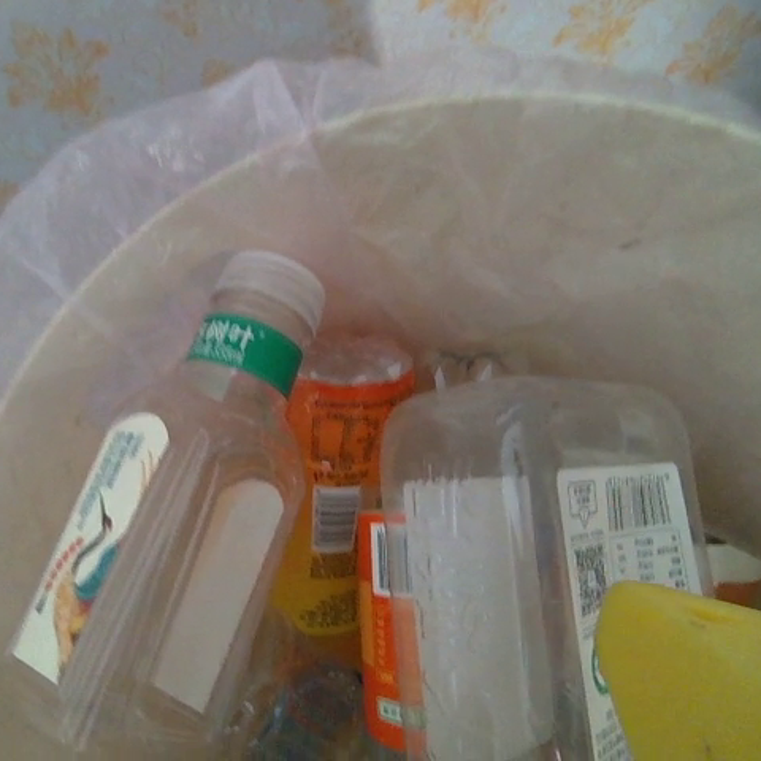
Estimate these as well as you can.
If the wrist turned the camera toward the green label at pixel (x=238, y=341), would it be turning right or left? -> left
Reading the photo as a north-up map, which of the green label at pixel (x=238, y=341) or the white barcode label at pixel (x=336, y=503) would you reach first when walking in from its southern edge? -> the white barcode label
